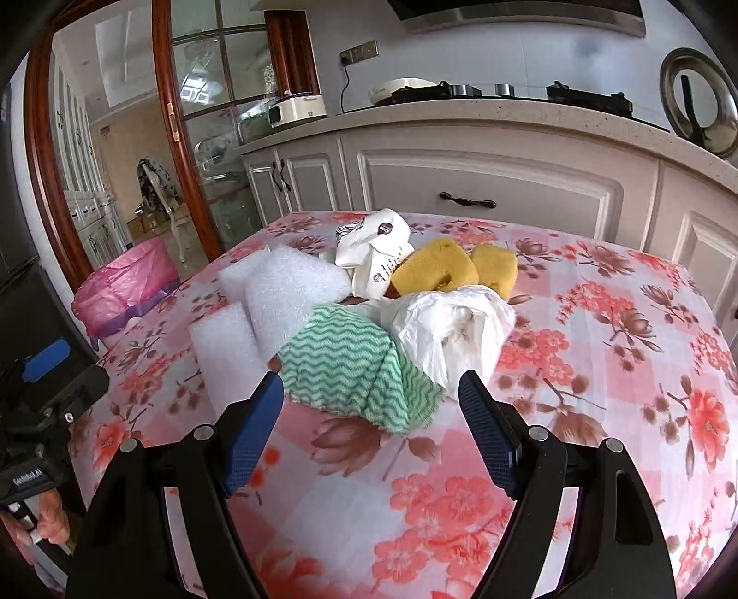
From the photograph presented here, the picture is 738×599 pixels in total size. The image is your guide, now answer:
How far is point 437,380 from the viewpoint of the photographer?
0.511 feet

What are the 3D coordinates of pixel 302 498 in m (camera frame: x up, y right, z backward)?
(-0.117, -0.042, -0.139)

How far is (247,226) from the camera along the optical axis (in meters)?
1.491

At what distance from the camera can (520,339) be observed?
0.697 ft

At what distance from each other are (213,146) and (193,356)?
1407 millimetres

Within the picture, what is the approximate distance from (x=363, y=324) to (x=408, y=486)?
10.9cm

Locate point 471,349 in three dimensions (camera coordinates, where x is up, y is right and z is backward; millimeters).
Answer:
(-28, 61, -166)

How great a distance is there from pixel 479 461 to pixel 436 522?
4.5 centimetres

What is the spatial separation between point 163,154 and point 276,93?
448.9 cm

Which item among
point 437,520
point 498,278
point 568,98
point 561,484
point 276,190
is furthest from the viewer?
point 276,190

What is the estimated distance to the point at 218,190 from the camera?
127.7 centimetres

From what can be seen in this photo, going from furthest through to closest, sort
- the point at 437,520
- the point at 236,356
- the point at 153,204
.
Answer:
the point at 153,204
the point at 236,356
the point at 437,520

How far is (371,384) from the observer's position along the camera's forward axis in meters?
0.170

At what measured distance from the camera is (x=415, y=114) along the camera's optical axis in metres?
0.463

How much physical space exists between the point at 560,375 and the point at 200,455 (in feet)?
0.730

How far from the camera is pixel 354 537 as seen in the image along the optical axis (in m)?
0.117

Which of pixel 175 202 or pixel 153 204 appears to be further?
pixel 175 202

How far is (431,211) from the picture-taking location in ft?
2.009

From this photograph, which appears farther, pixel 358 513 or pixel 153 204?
pixel 153 204

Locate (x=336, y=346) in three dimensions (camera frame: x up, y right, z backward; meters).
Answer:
(-0.027, -0.023, -0.185)

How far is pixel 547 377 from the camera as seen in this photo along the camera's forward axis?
0.584 ft

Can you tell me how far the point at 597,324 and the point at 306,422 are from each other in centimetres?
26.6

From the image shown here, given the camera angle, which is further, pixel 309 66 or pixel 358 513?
pixel 309 66
